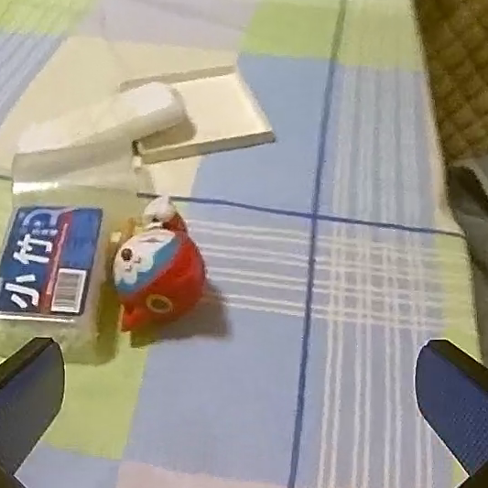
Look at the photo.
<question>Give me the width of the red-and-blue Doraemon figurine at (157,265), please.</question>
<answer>About 4.2 centimetres</answer>
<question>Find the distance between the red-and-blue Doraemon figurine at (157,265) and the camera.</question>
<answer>About 31.8 centimetres</answer>
